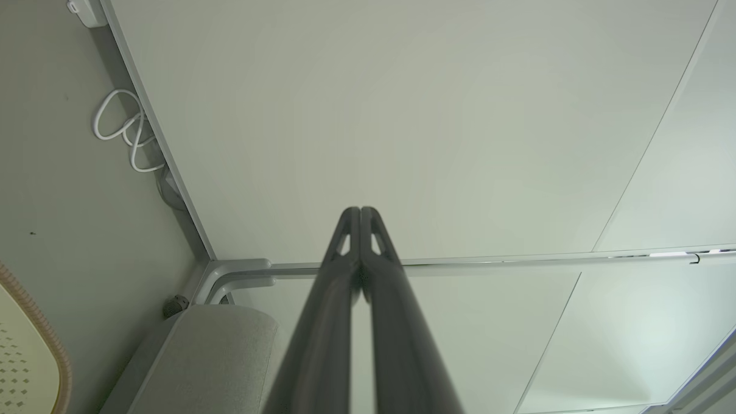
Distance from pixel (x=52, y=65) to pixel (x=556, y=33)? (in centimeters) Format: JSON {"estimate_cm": 93.1}
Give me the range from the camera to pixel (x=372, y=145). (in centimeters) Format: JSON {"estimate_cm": 68.4}
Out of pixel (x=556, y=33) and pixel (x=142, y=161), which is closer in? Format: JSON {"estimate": "pixel (x=556, y=33)"}
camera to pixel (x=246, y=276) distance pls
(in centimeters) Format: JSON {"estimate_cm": 91.4}
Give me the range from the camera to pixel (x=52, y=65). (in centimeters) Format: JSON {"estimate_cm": 47.9}
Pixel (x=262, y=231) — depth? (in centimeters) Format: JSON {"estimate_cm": 81.9}
